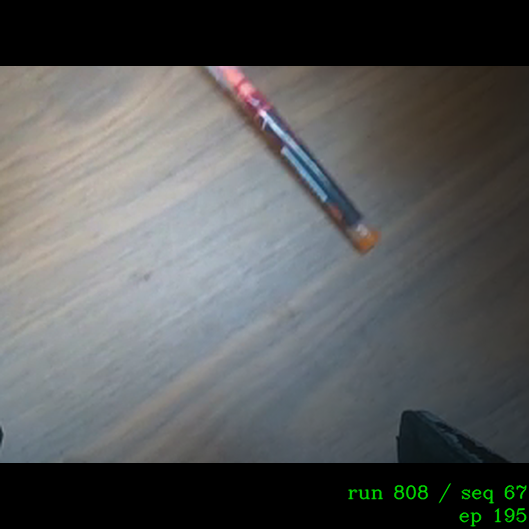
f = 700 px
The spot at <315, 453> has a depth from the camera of 11.6in.
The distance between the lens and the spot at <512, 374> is 12.3in.
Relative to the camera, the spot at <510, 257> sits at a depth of 12.7in.
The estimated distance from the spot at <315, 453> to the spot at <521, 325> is 4.3in.
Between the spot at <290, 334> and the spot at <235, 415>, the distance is 1.7in.
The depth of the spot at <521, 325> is 12.5in.
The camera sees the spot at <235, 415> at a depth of 11.6in.
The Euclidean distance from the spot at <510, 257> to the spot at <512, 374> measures 2.1in.
